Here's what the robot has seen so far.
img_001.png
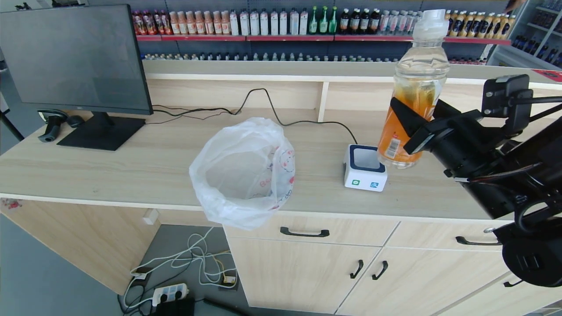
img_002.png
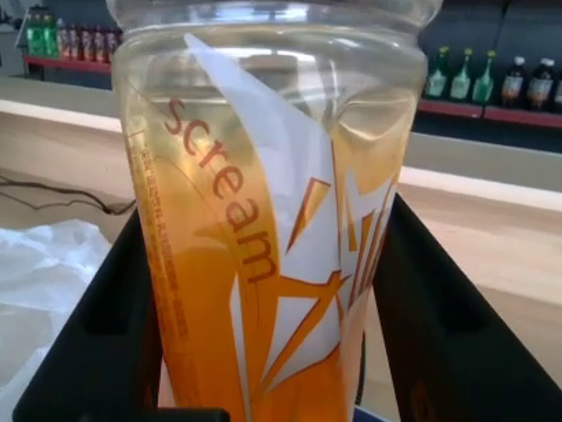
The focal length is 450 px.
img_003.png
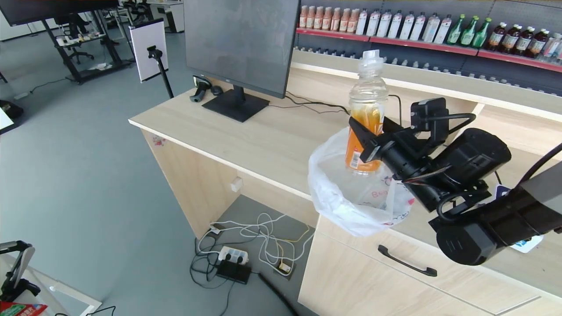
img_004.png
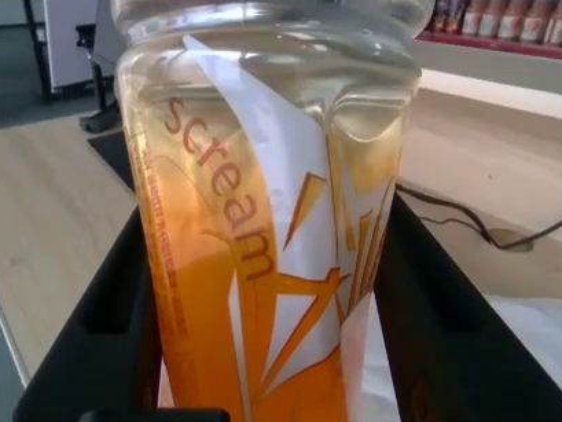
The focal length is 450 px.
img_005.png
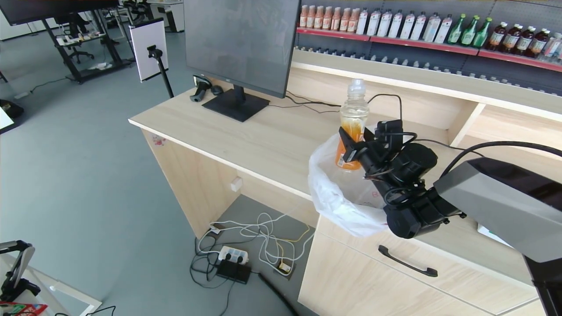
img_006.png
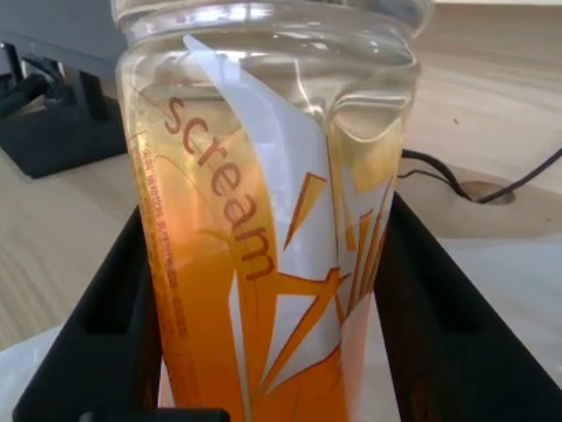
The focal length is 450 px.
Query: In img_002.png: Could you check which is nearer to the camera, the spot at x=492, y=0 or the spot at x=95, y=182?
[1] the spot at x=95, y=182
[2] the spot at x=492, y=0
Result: 1
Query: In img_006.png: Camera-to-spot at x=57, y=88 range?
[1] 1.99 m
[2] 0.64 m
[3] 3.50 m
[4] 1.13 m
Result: 2
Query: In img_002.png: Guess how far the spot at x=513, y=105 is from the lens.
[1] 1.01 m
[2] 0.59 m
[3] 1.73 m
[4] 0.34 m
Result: 3
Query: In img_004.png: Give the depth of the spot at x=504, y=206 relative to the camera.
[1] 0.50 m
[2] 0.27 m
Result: 1
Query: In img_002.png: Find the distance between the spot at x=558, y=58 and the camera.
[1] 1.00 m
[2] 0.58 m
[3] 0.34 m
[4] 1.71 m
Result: 4
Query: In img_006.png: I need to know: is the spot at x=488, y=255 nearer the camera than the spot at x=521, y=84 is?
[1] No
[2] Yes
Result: 2
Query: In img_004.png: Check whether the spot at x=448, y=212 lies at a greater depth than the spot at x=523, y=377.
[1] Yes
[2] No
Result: 1
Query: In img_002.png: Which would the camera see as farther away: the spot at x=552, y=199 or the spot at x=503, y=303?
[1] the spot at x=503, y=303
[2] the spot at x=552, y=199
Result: 1
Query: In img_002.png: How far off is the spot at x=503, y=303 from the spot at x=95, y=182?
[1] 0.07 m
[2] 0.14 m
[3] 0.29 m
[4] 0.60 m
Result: 4
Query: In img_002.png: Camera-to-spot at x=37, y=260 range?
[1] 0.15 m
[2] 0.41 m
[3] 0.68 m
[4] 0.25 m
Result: 2
